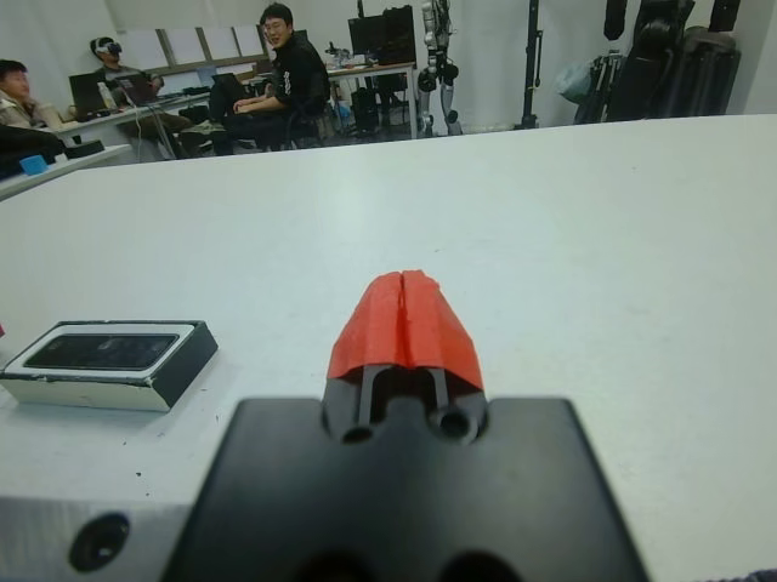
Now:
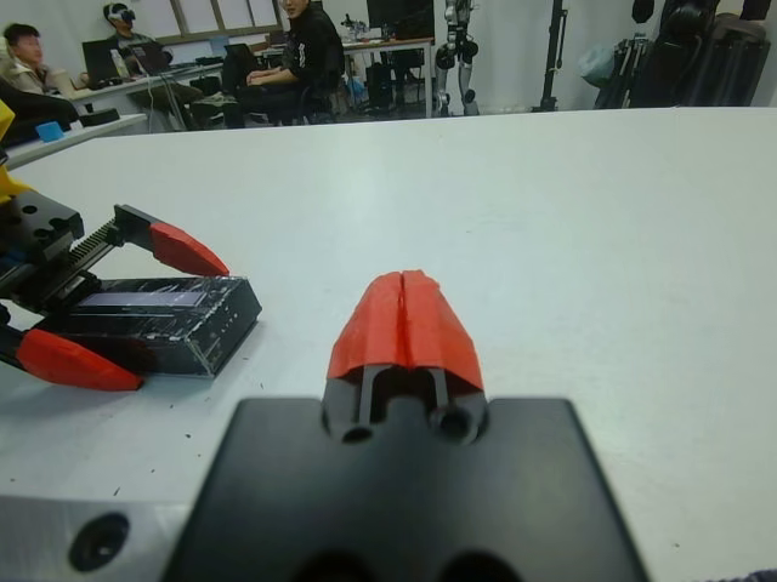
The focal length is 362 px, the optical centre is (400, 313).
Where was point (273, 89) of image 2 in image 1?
[261, 116]
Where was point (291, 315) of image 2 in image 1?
[255, 343]
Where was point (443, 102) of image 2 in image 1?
[427, 123]
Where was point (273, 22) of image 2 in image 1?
[259, 52]
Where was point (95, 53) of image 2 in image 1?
[82, 87]
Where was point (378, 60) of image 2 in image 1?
[363, 85]
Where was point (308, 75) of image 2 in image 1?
[294, 102]
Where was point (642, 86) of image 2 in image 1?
[619, 100]
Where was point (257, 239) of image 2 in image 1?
[228, 266]
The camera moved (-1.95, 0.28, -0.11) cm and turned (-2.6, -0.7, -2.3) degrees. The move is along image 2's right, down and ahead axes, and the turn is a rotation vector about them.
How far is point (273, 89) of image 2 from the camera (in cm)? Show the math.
Match in image 1: (261, 116)
Lens distortion: small
With the camera's turn undone = (261, 116) rotated by (2.6, 0.7, 2.3) degrees = (271, 90)
Shift in x = 271 - 273 = -2 px, too small to triangulate
Depth by eye: about 238.4 cm
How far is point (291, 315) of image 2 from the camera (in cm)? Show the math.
Match in image 1: (255, 343)
Lens distortion: small
With the camera's turn undone = (255, 343) rotated by (2.6, 0.7, 2.3) degrees = (260, 321)
Shift in x = 260 - 291 = -31 px
Pixels from centre = 260 - 400 = -140 px
Depth = (focal length * move right - pixels from centre * move ahead) / shift = (362 * (-1.95) - (-140) * (-0.11)) / (-31) = (-705.9 - 15.4) / (-31) = -721.3 / (-31) = 23.3 cm
